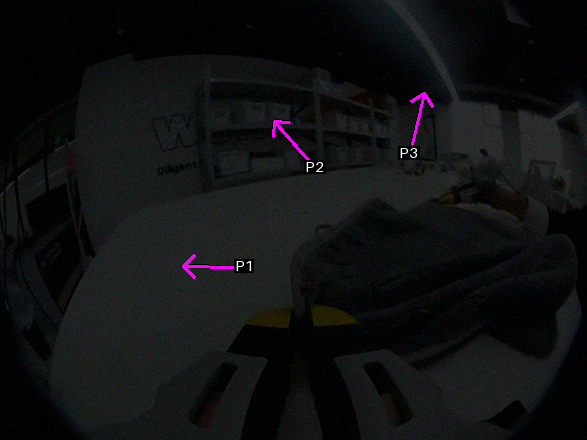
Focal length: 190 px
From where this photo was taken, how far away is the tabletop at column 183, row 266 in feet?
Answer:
Approx. 0.8 feet
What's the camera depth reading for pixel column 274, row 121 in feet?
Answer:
Approx. 6.7 feet
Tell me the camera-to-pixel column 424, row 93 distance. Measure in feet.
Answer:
Approx. 11.9 feet
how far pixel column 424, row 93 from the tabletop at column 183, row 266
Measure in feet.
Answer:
Approx. 20.1 feet
